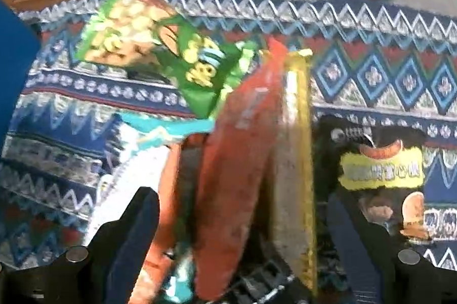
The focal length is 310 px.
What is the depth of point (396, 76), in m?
0.25
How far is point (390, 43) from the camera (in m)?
0.25
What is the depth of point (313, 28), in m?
0.26
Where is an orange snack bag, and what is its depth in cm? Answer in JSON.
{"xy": [239, 145], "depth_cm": 17.0}
